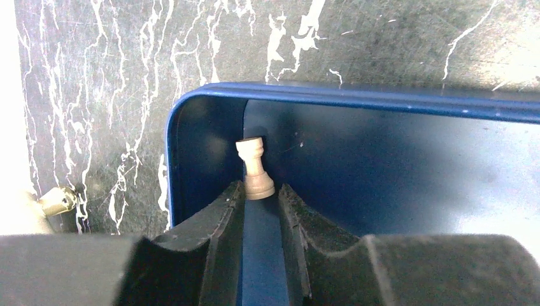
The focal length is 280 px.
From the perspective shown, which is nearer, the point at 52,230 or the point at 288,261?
the point at 288,261

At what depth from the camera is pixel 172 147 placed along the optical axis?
0.10 metres

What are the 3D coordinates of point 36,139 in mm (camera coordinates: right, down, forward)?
(-240, -17, 286)

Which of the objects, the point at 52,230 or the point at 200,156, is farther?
the point at 52,230

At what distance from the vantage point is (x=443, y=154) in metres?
0.11

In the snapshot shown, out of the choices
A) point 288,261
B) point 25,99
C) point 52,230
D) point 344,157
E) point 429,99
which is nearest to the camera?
point 429,99

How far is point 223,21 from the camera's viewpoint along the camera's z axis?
0.482 ft

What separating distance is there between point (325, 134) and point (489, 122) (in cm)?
6.3

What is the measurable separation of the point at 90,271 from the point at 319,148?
0.381 feet

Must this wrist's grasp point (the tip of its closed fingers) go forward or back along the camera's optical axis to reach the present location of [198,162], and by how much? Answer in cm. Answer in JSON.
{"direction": "back", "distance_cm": 2.7}

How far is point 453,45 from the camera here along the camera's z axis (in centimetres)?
10.2

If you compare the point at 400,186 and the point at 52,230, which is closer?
the point at 400,186

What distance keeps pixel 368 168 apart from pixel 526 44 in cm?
6.9

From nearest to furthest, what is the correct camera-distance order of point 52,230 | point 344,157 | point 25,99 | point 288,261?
point 288,261 < point 344,157 < point 52,230 < point 25,99

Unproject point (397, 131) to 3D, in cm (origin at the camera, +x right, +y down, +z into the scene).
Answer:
(5.7, -1.0, 11.7)

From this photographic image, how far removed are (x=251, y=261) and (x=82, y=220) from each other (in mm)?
208

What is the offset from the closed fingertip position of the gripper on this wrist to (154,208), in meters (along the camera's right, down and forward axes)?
(-0.084, 0.023, 0.066)

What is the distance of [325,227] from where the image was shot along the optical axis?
85mm

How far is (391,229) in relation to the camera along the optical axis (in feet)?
0.42

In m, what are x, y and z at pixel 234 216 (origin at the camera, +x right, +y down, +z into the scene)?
(-0.012, 0.024, 0.107)

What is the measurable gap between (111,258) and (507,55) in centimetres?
13.0

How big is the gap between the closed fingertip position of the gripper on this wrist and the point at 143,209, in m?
0.12

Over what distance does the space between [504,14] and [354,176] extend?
8.0 centimetres

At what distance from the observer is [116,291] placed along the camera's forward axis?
30 millimetres

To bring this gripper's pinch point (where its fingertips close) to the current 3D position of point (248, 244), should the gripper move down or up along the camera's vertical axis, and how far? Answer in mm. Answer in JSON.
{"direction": "down", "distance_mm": 38}

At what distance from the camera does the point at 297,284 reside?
7.9 centimetres

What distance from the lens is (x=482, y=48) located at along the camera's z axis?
9.8 centimetres
